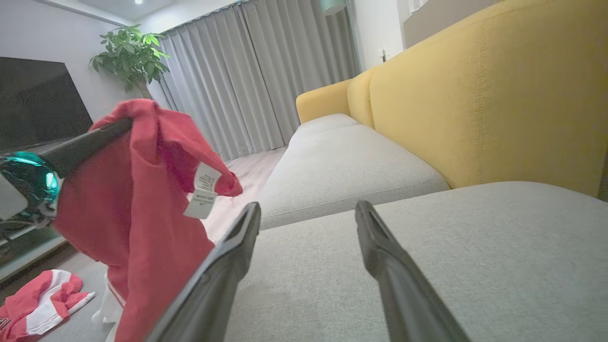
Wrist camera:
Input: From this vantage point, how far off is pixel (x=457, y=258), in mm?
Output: Approx. 262 millimetres
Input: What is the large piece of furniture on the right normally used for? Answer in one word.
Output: Sitting
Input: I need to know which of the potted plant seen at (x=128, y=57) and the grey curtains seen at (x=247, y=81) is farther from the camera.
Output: The grey curtains
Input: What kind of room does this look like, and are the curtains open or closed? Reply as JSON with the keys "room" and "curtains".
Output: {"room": "living room", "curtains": "closed"}
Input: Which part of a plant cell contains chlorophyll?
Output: The chloroplasts
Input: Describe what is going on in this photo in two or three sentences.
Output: A gripper on the left is holding up a piece of red fabric with a white label, while another pair of dark gripper fingers is open in the foreground. A sofa with a yellow back and pale grey seats stretches away toward closed grey curtains. A leafy green plant and a dark screen are on the left side of the room.
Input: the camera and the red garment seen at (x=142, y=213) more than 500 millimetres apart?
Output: Nope
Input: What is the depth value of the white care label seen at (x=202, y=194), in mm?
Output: Approx. 246 millimetres
